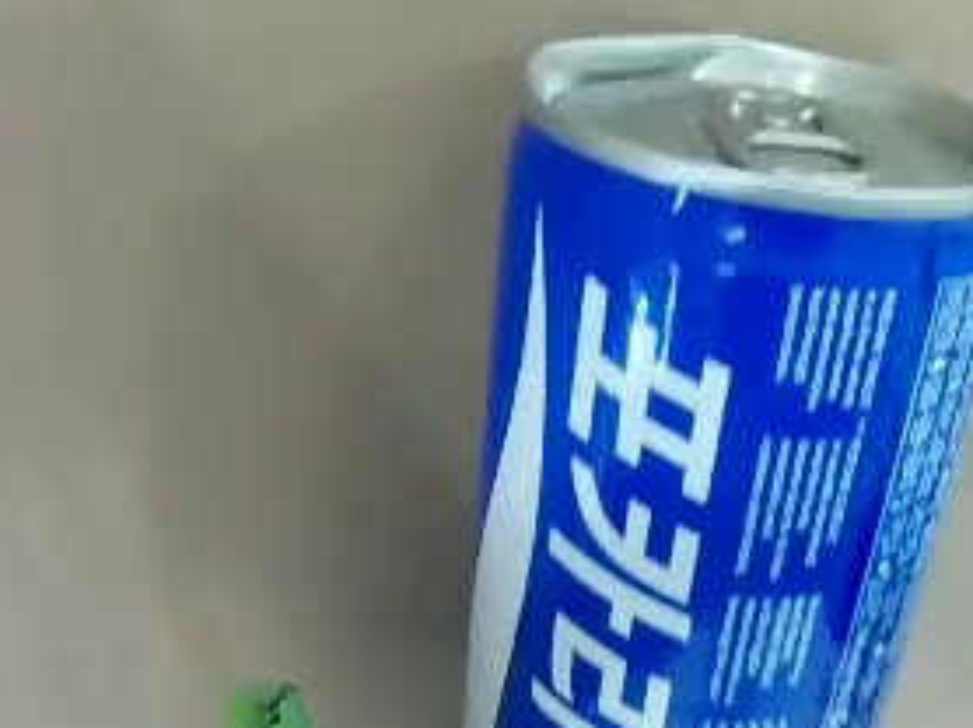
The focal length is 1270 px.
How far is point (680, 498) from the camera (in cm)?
11.6
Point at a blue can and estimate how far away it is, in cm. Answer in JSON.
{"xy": [719, 554], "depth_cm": 11.8}
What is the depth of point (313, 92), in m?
0.14
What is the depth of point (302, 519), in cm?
16.5
